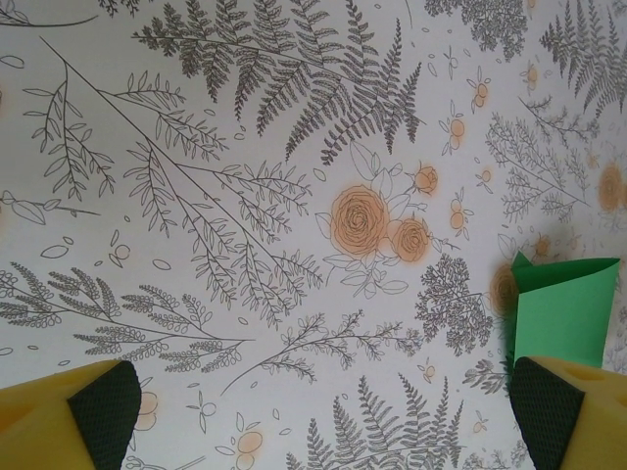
the floppy bright green paper sheet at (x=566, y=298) L-R distance from jaws (cm):
18.3 to the right
fingers to the floppy bright green paper sheet forward along the tool axis (cm):
16.4
